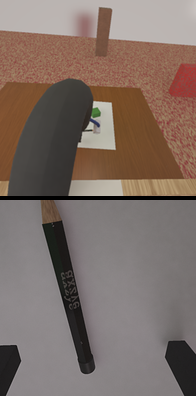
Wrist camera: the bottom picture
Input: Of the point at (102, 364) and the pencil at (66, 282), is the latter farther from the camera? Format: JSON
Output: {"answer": false}
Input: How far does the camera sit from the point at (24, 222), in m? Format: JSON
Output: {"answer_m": 0.089}
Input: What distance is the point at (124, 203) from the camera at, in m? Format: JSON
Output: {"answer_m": 0.070}
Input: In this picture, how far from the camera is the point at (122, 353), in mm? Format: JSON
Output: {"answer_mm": 108}
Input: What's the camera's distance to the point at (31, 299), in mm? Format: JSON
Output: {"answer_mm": 113}
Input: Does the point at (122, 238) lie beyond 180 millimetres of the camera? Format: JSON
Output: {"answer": false}
